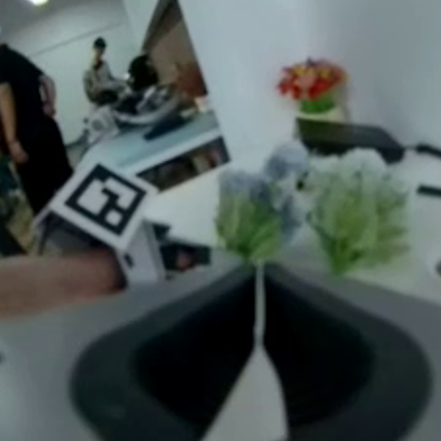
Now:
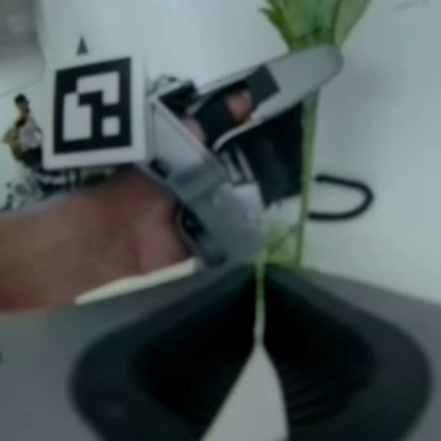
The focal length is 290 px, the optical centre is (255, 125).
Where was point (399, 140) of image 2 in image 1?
out of view
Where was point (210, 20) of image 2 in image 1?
out of view
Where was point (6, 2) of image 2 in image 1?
out of view
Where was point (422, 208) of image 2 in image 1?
out of view
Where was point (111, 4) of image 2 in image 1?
out of view
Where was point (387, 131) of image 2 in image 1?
out of view
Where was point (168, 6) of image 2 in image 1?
out of view
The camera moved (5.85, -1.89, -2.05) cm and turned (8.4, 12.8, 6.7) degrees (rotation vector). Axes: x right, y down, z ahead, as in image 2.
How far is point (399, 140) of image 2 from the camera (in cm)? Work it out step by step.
Same point in image 1: out of view, so can't triangulate
Depth by eye ~ 40.6 cm
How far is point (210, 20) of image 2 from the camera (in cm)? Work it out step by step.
Same point in image 1: out of view, so can't triangulate
Depth by eye ~ 63.8 cm
